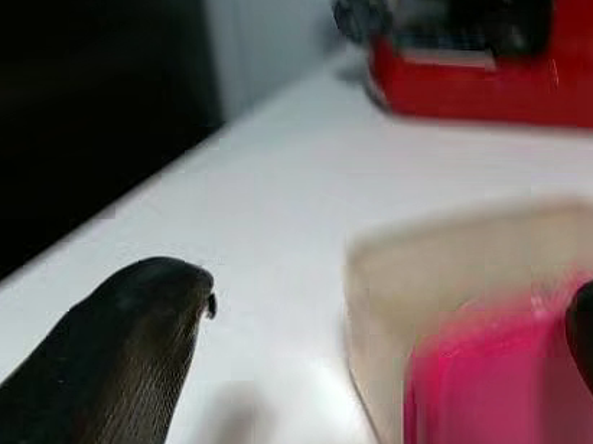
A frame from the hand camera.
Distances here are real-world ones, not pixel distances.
* **line length pixel column 577, row 302 to pixel column 74, row 332:** 0.077 m
* **distance camera to pixel column 471, row 441:** 0.110 m
* **true distance pixel column 189, row 176 to pixel column 339, row 166:** 0.092 m
* **pixel column 336, row 436 depth:** 0.174 m
* **camera range to pixel column 538, row 326:** 0.101 m
